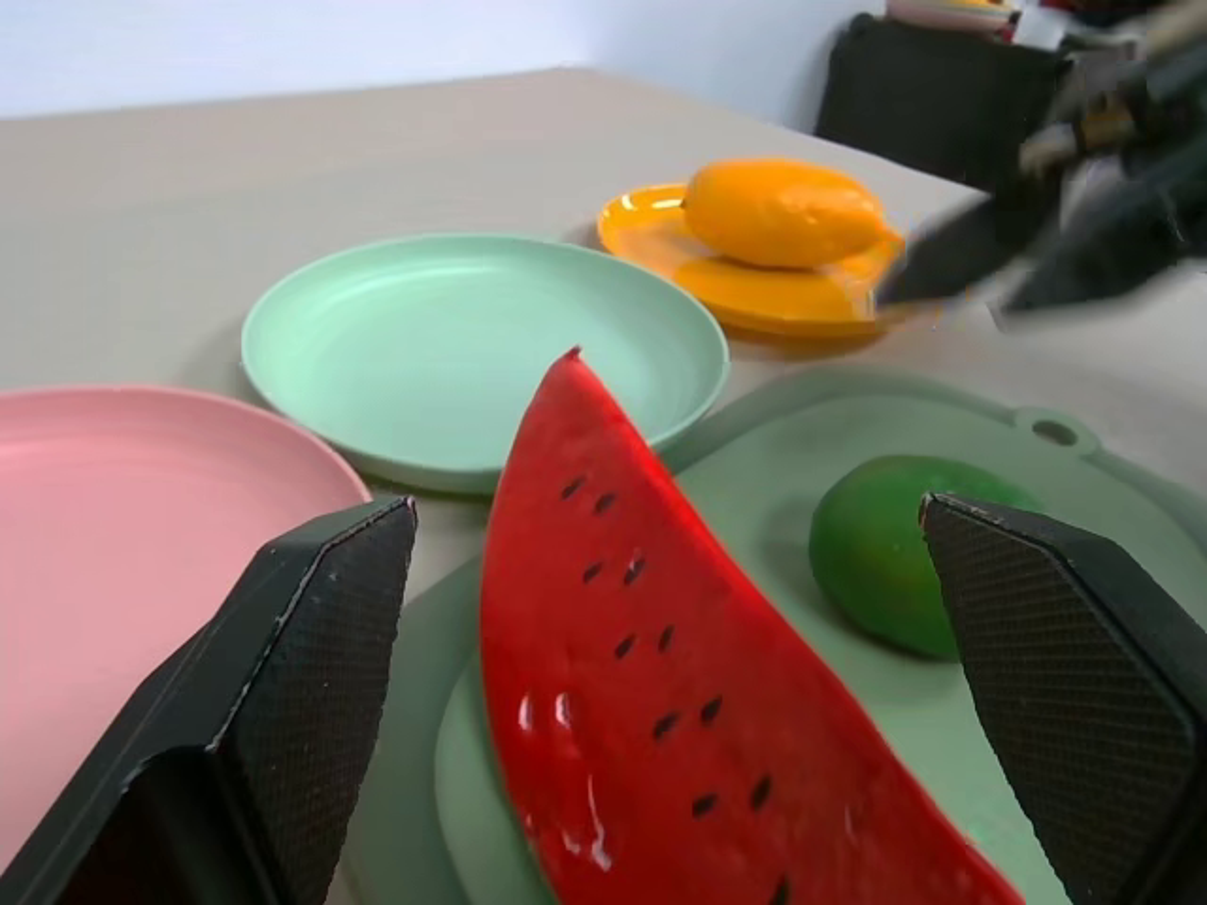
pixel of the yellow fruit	783,210
